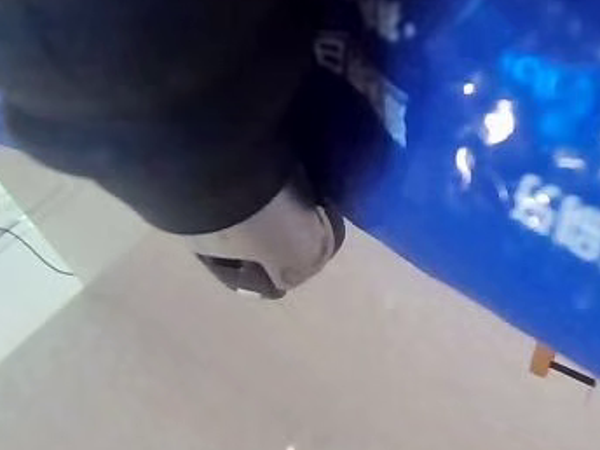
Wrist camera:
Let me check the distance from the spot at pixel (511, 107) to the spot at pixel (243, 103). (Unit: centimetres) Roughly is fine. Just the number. 3
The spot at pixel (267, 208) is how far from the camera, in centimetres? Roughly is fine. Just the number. 9
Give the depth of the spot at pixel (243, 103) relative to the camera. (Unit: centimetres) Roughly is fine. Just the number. 7
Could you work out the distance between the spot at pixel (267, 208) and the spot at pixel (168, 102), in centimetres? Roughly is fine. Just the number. 3
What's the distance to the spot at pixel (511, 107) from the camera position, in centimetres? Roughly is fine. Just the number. 6
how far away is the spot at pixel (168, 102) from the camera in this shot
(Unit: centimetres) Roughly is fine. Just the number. 7
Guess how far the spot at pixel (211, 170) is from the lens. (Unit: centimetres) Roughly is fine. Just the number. 8
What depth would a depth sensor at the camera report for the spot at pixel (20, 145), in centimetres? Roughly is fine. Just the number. 8
